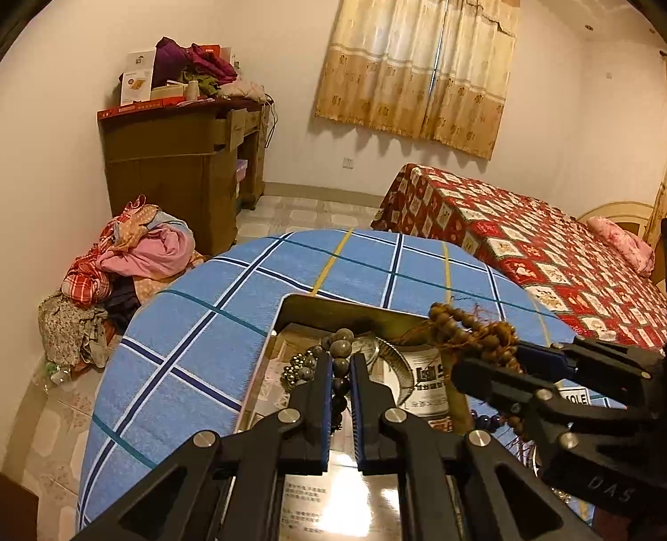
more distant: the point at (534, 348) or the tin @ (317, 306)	the tin @ (317, 306)
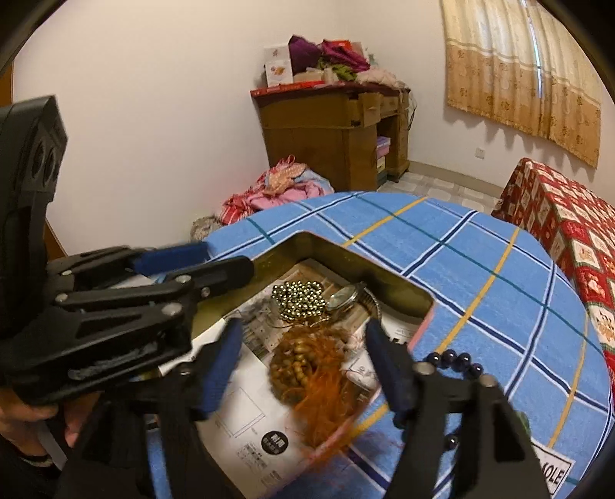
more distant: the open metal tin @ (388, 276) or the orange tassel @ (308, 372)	the open metal tin
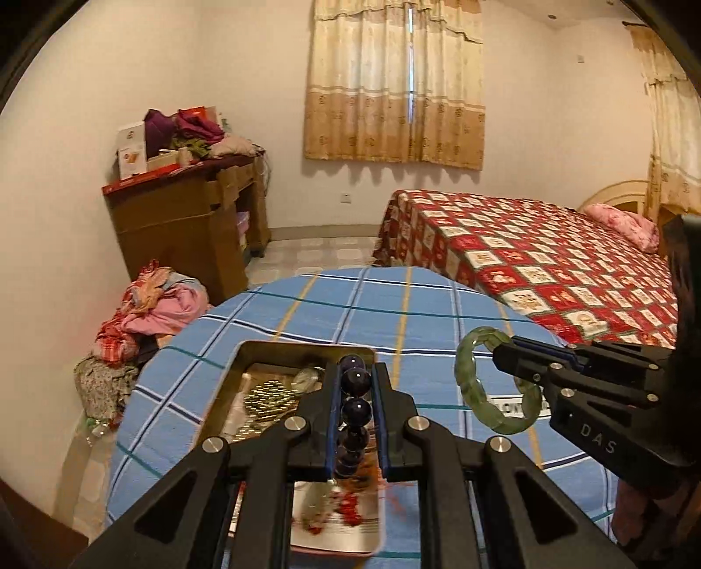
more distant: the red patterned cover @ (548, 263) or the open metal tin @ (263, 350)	the red patterned cover
